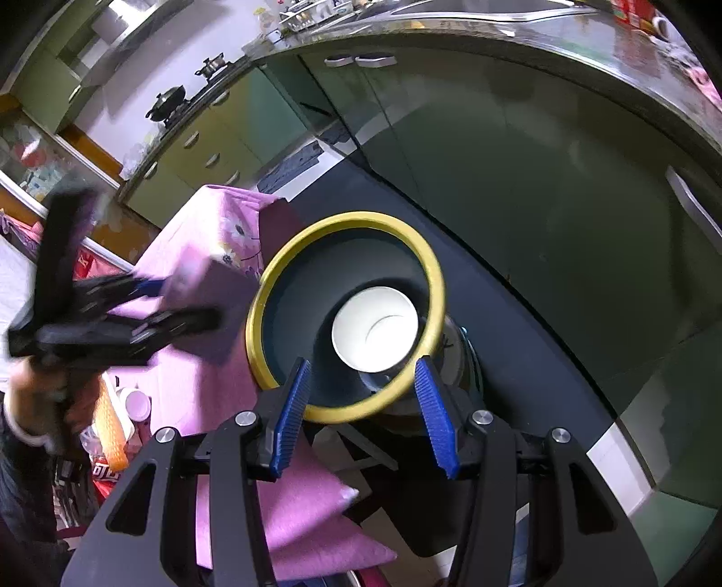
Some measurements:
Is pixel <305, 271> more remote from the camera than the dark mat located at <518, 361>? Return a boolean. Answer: false
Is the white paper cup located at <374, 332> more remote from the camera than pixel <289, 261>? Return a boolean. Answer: true
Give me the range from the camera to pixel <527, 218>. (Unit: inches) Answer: Somewhere near 17.5in.
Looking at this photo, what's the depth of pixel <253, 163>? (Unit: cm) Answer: Pixel <253, 163> sits about 169.1cm away.
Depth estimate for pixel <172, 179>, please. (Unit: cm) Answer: Estimated at 144.0cm.
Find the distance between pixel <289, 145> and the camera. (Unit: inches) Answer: Depth: 67.9in.
